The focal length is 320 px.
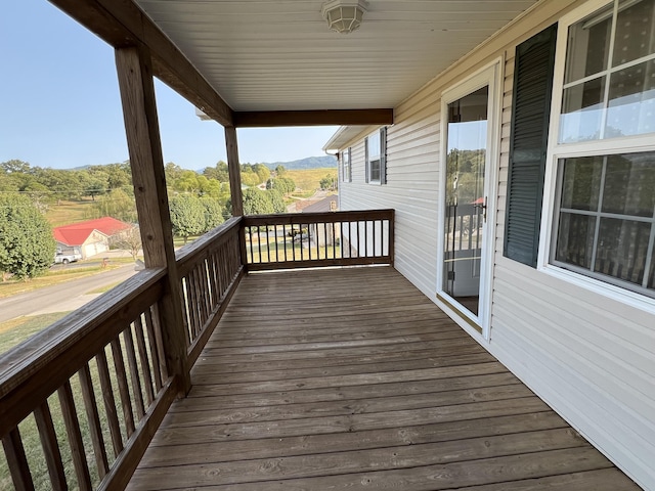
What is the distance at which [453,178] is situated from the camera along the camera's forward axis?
330 centimetres

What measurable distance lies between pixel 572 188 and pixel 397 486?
180 cm

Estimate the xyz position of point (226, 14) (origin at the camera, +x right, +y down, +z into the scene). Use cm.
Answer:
(-60, -137, 191)

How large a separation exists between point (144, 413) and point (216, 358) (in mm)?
843

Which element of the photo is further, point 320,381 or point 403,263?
point 403,263

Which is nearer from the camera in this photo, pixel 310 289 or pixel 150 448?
pixel 150 448

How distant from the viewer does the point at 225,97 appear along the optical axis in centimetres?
377

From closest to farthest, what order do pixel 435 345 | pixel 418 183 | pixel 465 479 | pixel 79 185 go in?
pixel 79 185
pixel 465 479
pixel 435 345
pixel 418 183

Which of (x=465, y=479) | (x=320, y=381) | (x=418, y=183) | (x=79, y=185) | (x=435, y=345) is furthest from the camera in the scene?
(x=418, y=183)

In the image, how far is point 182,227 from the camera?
2.42m

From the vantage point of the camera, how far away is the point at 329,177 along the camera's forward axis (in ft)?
48.2

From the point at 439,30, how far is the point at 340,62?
2.85ft

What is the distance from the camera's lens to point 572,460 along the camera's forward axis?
159 centimetres

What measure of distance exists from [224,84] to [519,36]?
2582 millimetres

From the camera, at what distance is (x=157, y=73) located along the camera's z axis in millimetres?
2303

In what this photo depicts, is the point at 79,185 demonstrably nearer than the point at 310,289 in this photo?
Yes

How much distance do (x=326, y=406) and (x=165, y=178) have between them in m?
1.75

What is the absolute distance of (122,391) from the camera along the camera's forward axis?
1.61 m

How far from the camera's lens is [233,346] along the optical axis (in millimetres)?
2807

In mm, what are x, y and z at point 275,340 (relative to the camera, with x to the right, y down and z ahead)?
(-466, 853, 2902)

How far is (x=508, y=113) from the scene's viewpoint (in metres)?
2.26

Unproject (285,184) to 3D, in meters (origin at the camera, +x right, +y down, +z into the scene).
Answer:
(-1.70, -2.44, 12.91)

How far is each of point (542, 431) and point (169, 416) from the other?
2.17 meters
